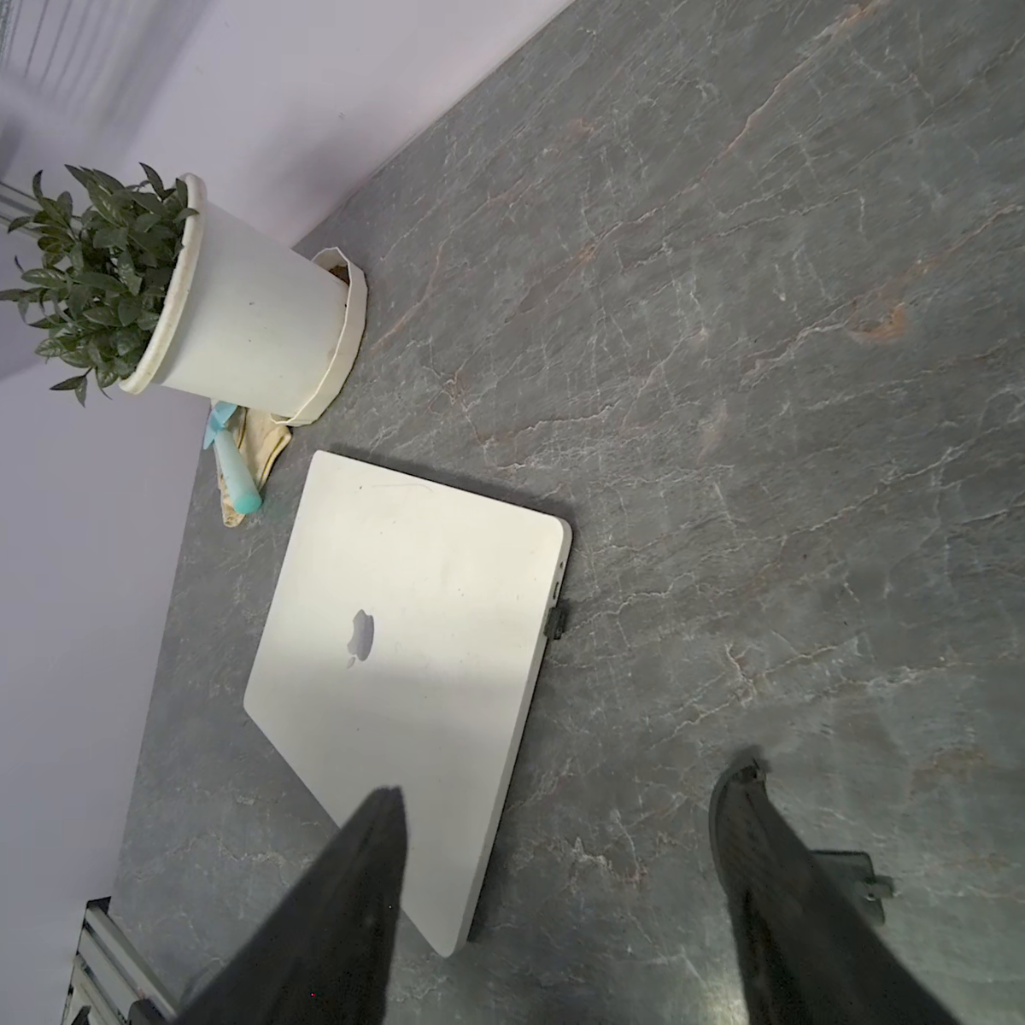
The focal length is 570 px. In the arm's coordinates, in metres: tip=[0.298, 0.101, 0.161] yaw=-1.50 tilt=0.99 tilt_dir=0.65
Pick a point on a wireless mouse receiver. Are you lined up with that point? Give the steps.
Wireless mouse receiver: at (559, 617)
Spot straight below the gripper: (833, 761)
Gap right in the image ≈ -0.123 m
Gap up in the image ≈ 0.056 m
Image right, in the arm's axes = (cos(yaw), sin(yaw)) = (cos(-1.50), sin(-1.50)) = (0.071, -0.997)
Image up, in the arm's axes = (-sin(yaw), cos(yaw)) = (0.997, 0.071)
Move = gap right * image right + gap up * image up = -0.123 * (0.071, -0.997) + 0.056 * (0.997, 0.071) = (0.047, 0.127) m
Goal = tip + move = (0.298, 0.101) + (0.047, 0.127) = (0.345, 0.228) m
Distance to move = sqrt(0.047^2 + 0.127^2) = 0.135 m
Lined up (within 0.02 m)? 0.135 >= 0.02, so no
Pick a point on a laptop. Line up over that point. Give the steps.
Laptop: at (410, 621)
Spot straight below the gripper: (833, 761)
Gap right in the image ≈ -0.245 m
Gap up in the image ≈ 0.063 m
Image right, in the arm's axes = (cos(yaw), sin(yaw)) = (cos(-1.50), sin(-1.50)) = (0.071, -0.997)
Image up, in the arm's axes = (-sin(yaw), cos(yaw)) = (0.997, 0.071)
Move = gap right * image right + gap up * image up = -0.245 * (0.071, -0.997) + 0.063 * (0.997, 0.071) = (0.045, 0.249) m
Goal = tip + move = (0.298, 0.101) + (0.045, 0.249) = (0.343, 0.350) m
Distance to move = sqrt(0.045^2 + 0.249^2) = 0.253 m
Lined up before moving (within 0.02 m)? 0.253 >= 0.02, so no
